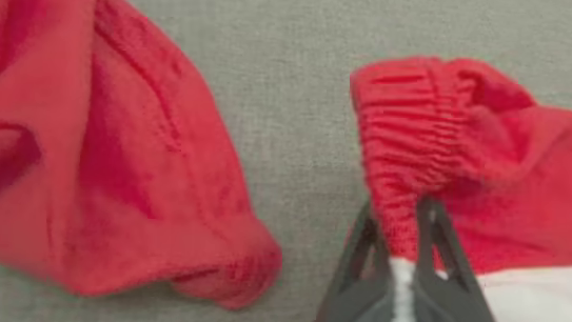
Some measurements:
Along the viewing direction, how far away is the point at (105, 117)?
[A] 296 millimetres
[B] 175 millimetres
B
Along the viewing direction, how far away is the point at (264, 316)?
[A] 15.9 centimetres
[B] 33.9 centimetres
A
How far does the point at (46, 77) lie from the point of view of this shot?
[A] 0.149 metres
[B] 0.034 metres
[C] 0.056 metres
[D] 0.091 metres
A
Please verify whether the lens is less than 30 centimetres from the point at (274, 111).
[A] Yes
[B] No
A
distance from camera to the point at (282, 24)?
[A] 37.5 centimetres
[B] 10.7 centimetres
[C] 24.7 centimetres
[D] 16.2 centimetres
C
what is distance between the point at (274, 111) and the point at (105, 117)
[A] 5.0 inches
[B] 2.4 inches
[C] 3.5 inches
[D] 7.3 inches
B
